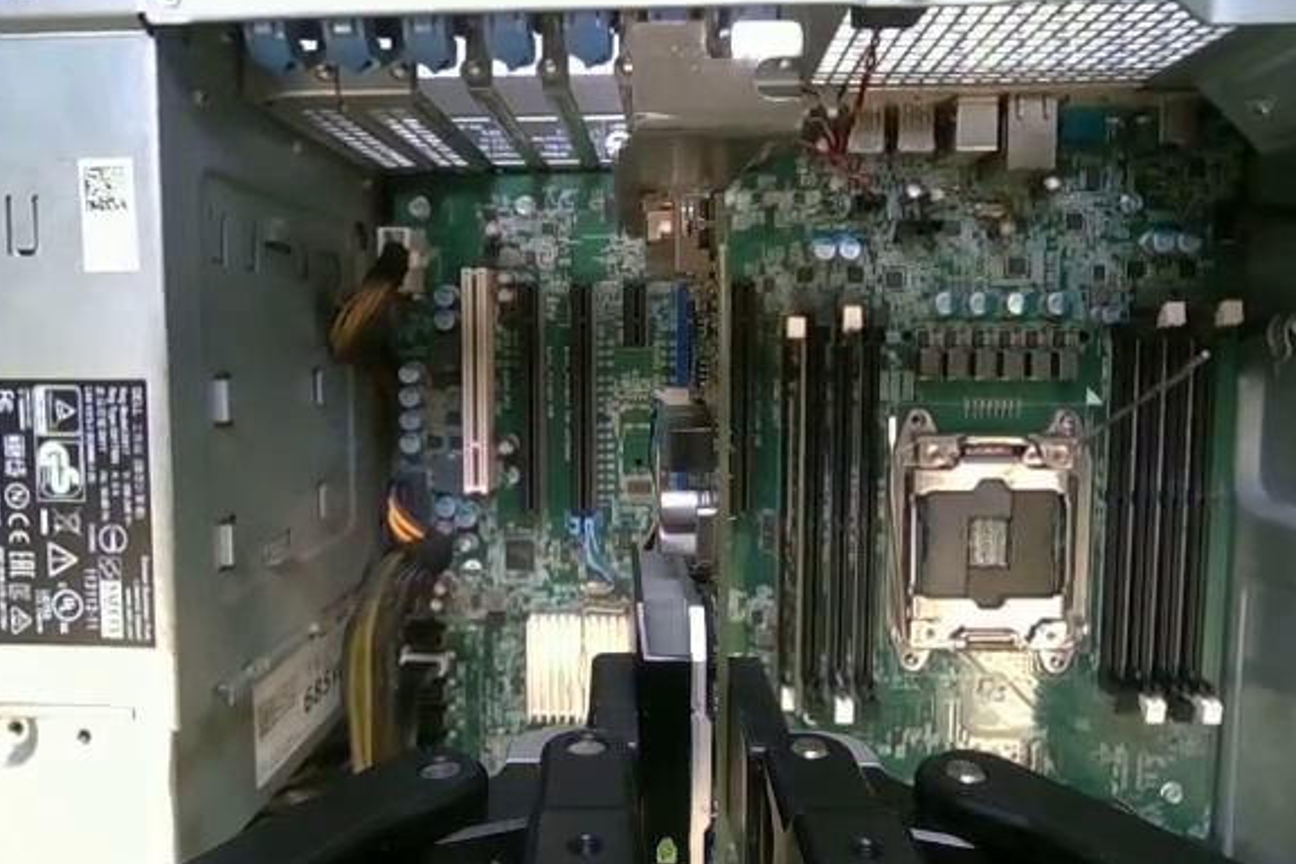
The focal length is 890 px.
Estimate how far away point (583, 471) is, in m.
0.343
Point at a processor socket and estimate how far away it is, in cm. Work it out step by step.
Location: (991, 507)
Opposite edges: (988, 648), (991, 434)
Apparent size = √((991 - 988)² + (648 - 434)²) = 214 px
True size ≈ 8.3 cm
Depth = focal length × true size / apparent size = 890 × 8.3 / 214 = 34.5 cm
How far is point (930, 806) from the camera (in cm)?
10.9
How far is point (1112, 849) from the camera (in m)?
0.094
